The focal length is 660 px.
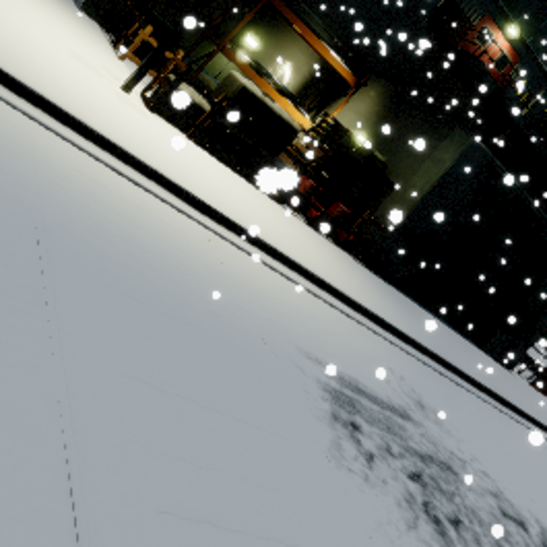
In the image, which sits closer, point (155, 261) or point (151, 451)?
point (151, 451)

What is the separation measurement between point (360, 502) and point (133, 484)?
2.78m

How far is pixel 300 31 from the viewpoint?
69.5 feet

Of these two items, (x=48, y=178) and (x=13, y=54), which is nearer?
(x=48, y=178)

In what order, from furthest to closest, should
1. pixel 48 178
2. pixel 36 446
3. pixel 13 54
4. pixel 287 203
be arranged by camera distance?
1. pixel 287 203
2. pixel 13 54
3. pixel 48 178
4. pixel 36 446

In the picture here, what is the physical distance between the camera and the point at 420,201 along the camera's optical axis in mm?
18382

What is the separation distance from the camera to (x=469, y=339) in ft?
75.3

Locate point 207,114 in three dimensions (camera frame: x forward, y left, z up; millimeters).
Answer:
(15260, 1347, 3594)

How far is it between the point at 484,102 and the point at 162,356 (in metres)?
24.3

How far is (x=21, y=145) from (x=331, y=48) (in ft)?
52.4

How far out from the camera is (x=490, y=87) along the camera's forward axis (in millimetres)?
23075

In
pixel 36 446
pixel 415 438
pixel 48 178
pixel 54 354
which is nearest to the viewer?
pixel 36 446

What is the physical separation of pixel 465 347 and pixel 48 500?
17691 mm

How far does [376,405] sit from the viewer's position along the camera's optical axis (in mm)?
9651

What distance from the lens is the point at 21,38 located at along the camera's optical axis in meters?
11.9

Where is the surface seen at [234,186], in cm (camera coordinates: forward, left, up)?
(1458, 71, 189)

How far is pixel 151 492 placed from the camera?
4678mm

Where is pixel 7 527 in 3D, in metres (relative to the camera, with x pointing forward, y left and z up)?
(3.73, 1.22, -1.21)

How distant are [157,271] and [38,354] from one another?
119 inches

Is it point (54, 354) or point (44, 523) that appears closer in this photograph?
point (44, 523)

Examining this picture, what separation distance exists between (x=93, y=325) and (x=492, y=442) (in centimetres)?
957

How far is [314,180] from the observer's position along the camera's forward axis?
17.0m

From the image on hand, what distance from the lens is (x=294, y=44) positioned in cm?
2342
